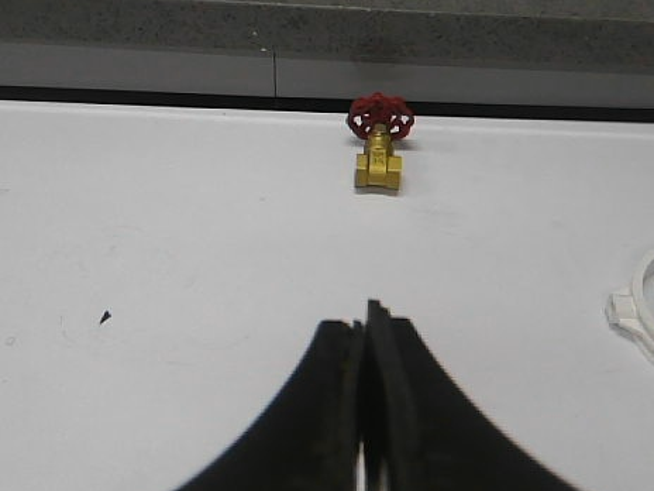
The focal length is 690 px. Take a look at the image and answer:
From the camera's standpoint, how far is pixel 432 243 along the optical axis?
1.547 feet

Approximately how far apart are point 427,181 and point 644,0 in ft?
0.75

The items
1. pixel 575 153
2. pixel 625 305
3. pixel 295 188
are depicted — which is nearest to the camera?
pixel 625 305

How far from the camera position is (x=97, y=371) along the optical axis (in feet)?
1.29

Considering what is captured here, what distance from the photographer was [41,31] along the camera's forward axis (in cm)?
54.1

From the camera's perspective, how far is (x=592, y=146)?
558 millimetres

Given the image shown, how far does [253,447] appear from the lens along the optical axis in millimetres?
79

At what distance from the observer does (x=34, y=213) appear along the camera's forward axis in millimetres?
487

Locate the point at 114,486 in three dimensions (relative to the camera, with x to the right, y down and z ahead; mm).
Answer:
(-101, 114, 346)

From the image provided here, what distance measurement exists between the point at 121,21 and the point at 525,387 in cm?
39.2

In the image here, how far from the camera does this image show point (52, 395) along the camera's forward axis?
38.2 cm

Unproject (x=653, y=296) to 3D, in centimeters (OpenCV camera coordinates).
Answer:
(20.9, 3.3, 43.8)

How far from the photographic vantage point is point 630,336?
1.347ft

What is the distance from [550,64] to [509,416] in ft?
0.98

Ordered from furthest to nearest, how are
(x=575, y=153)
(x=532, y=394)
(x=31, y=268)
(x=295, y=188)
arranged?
(x=575, y=153), (x=295, y=188), (x=31, y=268), (x=532, y=394)

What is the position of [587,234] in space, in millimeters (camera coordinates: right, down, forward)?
(183, -7, 479)

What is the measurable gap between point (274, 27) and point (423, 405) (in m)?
0.48

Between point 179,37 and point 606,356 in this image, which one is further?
point 179,37

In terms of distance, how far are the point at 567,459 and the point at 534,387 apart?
1.73 inches

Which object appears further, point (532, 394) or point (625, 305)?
point (625, 305)

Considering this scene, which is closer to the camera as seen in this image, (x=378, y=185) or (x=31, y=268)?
(x=31, y=268)

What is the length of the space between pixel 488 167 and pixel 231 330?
24.6 cm

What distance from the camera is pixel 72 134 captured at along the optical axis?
1.821ft
